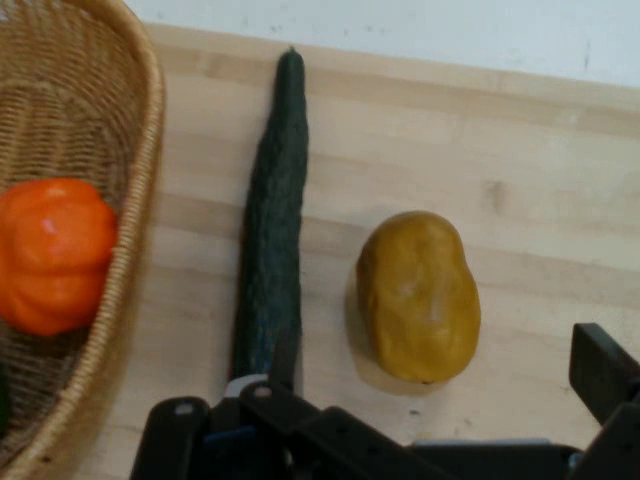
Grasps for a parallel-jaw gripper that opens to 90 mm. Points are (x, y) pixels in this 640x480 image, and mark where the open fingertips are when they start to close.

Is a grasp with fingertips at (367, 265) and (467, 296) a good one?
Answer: No

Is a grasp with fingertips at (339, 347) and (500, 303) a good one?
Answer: Yes

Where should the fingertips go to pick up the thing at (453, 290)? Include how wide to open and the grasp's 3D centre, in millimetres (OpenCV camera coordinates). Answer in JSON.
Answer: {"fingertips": [[339, 316], [487, 286]], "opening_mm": 81, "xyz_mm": [50, 34, 326]}

